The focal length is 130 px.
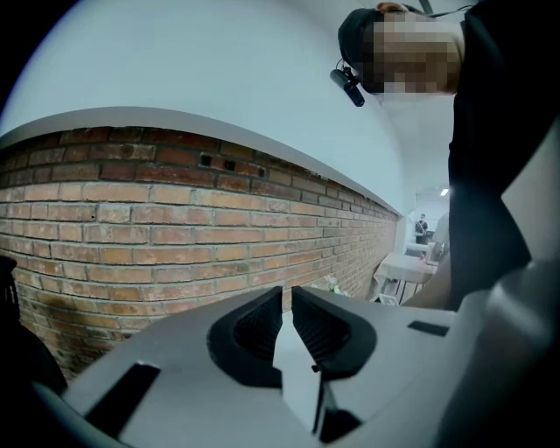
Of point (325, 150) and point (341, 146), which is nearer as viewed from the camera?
point (325, 150)

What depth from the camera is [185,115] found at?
206 millimetres

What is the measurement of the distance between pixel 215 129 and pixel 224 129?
1.01 inches

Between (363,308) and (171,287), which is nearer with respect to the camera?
(363,308)

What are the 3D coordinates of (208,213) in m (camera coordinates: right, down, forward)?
(-0.224, -0.028, 0.378)

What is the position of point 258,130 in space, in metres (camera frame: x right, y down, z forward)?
(-0.058, -0.240, 0.300)

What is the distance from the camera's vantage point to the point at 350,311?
2.54 inches

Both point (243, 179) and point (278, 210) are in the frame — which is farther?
point (278, 210)

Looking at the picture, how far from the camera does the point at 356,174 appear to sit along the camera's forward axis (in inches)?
24.63

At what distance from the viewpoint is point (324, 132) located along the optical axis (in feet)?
1.473

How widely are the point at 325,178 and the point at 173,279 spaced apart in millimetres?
804

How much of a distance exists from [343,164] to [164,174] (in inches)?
26.75

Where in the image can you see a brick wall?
[131,227]

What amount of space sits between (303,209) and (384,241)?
176.1 centimetres

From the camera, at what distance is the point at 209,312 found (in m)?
0.065

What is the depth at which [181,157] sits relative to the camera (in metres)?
0.313

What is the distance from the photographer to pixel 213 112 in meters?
0.230

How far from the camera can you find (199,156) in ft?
1.127
